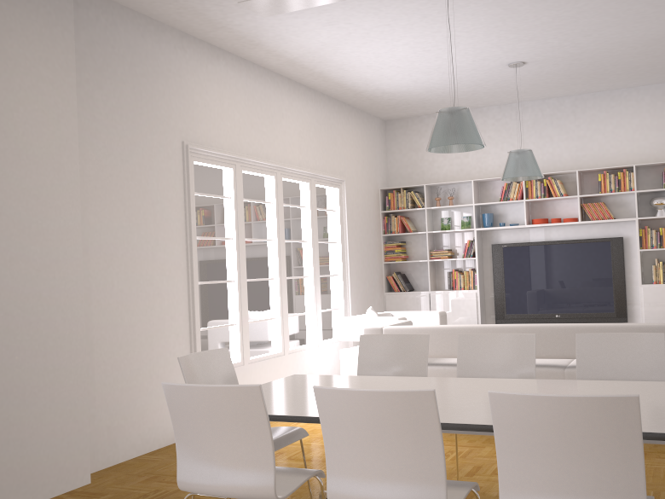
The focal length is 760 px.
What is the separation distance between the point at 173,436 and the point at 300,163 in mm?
3526

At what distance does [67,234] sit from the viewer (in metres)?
5.02

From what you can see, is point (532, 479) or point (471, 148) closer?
point (532, 479)

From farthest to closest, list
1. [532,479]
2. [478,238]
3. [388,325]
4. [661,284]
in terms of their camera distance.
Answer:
[478,238] → [661,284] → [388,325] → [532,479]

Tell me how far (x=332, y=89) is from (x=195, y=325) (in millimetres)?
3760

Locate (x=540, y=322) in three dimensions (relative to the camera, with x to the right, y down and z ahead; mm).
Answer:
(2716, 949, 9879)

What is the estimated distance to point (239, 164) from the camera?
733 centimetres

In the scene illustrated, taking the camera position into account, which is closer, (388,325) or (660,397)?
(660,397)

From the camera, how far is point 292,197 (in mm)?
8374

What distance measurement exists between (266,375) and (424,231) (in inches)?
155

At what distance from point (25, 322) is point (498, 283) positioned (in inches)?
268

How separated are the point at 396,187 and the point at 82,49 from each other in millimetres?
5738

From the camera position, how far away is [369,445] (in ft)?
9.06

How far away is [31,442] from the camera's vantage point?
15.3 feet

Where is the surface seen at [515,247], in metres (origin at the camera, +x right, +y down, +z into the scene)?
(2.42, -0.02, 10.01)

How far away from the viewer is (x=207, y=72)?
6928 mm

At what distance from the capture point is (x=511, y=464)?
8.42 feet

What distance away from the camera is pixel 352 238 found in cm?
970

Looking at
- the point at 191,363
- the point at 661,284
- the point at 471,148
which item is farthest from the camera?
the point at 661,284

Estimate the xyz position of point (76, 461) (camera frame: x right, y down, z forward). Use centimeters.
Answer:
(-169, 139, 498)

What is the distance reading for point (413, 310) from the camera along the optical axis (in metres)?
10.4

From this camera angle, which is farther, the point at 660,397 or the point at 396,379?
the point at 396,379

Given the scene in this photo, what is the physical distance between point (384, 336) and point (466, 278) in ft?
17.8
